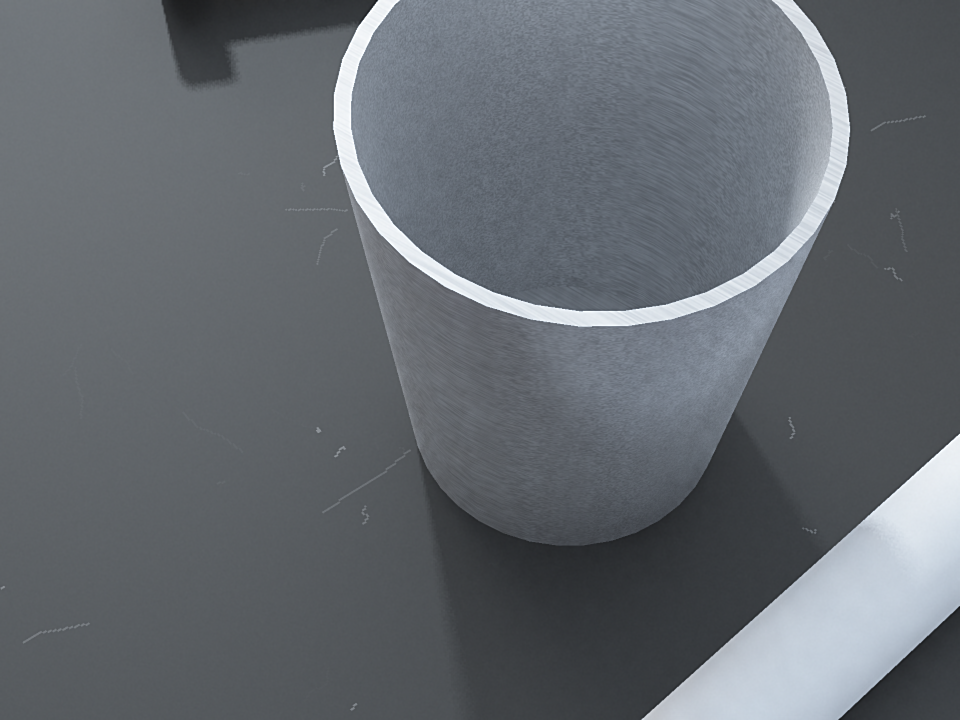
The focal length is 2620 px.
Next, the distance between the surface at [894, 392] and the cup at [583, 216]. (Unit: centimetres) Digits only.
7.5

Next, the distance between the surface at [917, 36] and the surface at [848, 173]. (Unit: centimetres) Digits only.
4.3

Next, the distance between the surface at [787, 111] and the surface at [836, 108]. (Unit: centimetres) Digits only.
2.2

